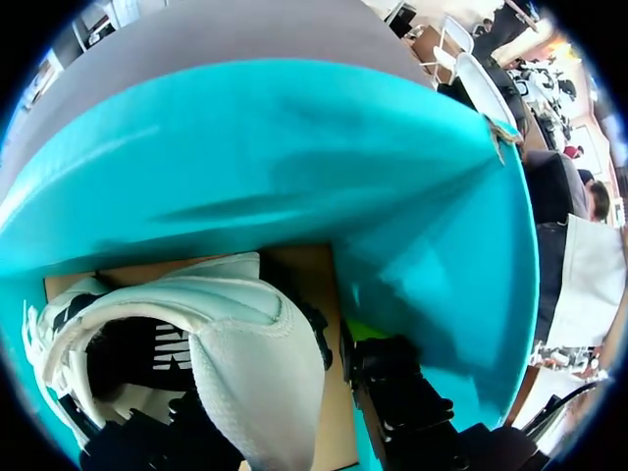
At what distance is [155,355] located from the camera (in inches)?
3.21

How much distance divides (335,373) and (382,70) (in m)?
0.363

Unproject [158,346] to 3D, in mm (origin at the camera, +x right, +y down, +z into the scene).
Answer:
(-88, 61, 83)

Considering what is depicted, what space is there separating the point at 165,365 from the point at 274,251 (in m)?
0.109

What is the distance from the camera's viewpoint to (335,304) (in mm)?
154

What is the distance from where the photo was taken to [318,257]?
15.5cm

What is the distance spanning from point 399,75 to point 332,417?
43.0 centimetres

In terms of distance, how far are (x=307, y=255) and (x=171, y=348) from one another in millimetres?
114

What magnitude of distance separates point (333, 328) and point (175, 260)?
128 millimetres

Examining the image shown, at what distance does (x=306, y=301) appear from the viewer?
0.150 metres

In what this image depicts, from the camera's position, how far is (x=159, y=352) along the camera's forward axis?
83mm

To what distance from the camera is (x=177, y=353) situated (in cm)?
8.6

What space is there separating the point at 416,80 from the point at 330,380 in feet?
1.318

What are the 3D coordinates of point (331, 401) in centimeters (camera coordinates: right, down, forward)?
(1.7, 14.4, 14.4)

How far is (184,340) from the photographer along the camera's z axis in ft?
0.292

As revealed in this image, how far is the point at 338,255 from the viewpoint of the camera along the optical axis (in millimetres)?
147

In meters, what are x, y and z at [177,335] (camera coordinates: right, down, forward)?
(-0.074, 0.052, 0.088)

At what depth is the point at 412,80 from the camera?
218mm
